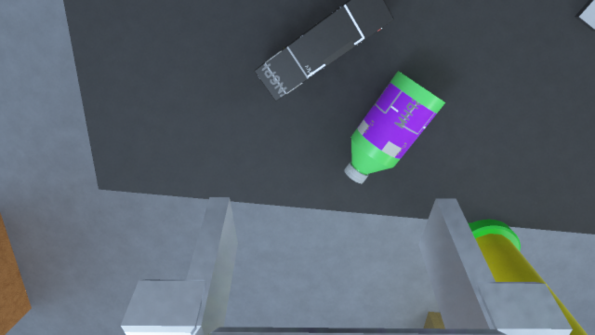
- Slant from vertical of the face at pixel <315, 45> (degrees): 90
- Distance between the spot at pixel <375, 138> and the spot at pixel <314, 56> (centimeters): 11.9
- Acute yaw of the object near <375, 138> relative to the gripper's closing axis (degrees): 59
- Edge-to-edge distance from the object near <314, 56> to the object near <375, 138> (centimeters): 5.6
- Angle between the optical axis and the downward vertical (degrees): 24
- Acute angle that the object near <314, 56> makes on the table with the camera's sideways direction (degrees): 35
